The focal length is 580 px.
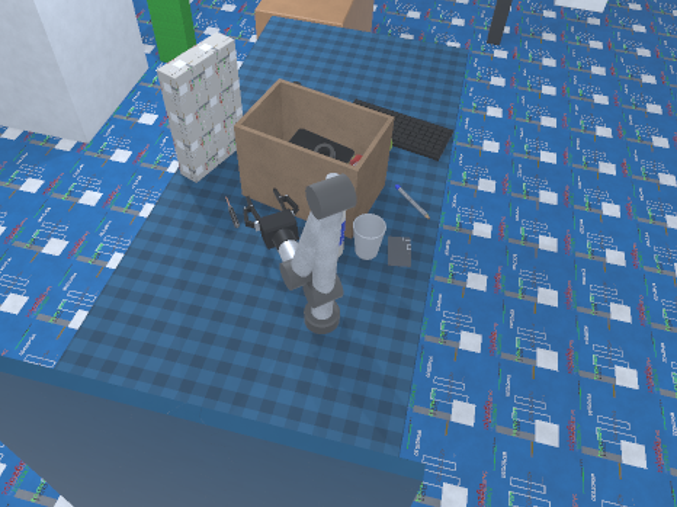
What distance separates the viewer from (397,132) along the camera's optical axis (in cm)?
157.1

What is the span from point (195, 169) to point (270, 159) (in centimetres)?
24.3

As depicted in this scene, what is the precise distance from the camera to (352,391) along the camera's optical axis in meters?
1.123

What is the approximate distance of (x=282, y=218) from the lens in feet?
3.910

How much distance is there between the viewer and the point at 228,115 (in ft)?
4.666

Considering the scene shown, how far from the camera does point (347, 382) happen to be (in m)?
1.134

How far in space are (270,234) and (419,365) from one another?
0.905m

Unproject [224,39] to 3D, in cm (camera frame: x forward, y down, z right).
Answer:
(129.7, -48.7, -26.0)

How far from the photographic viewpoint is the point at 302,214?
137.2cm

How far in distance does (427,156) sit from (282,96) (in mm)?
419

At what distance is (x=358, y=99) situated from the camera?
1659 mm

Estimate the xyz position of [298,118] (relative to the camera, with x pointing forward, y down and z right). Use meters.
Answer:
(1.419, -0.335, -0.099)

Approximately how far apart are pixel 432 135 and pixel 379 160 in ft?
1.048

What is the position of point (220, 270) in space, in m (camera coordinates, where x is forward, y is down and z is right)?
(1.284, 0.038, -0.263)

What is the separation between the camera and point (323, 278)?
3.466ft

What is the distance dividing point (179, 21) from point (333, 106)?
1.652 meters

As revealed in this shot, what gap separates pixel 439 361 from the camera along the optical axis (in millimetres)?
1896

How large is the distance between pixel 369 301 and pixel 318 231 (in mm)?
345
